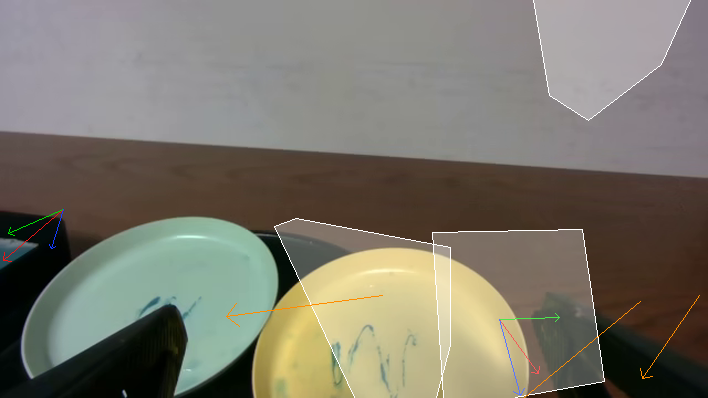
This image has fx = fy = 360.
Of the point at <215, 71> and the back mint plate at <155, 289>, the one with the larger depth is the point at <215, 71>.
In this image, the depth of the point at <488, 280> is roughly 13.9 inches.
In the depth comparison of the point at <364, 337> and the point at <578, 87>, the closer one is the point at <364, 337>.
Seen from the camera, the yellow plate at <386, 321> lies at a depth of 11.5 inches.
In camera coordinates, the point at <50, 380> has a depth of 2.4 inches.
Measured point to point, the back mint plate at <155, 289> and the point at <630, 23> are 26.4 inches apart.
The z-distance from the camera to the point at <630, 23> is 19.4 inches.
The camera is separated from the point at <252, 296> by 12.2 inches.
